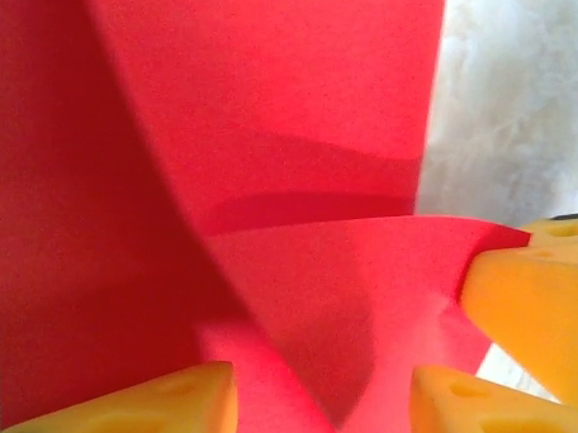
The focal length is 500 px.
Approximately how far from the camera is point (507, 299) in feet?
0.314

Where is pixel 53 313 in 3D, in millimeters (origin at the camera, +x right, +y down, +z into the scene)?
(-36, 15, 78)

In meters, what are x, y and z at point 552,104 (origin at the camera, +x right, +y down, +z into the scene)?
(0.094, -0.040, 0.172)

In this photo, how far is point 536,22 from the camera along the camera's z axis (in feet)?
0.496

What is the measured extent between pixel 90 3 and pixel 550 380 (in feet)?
0.324

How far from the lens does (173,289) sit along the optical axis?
0.091m

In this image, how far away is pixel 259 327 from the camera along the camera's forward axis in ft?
0.351

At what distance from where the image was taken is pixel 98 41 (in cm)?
7.3

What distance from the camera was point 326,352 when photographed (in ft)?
0.396

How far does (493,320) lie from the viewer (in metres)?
0.100

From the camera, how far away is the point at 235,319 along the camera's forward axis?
0.336 feet

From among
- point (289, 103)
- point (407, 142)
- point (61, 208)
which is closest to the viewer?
point (61, 208)

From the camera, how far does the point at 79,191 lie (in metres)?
0.076

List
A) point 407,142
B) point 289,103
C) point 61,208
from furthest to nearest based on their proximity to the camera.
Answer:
1. point 407,142
2. point 289,103
3. point 61,208

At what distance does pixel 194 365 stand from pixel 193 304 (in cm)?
1.3

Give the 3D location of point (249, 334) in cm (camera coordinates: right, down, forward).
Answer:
(-0.8, 2.5, 10.6)

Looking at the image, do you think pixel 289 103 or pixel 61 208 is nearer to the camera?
pixel 61 208

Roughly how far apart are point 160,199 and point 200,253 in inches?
0.54

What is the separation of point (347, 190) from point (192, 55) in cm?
4.8

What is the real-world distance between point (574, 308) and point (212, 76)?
0.075 metres

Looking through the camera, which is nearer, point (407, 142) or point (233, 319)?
point (233, 319)

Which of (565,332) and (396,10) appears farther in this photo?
(396,10)
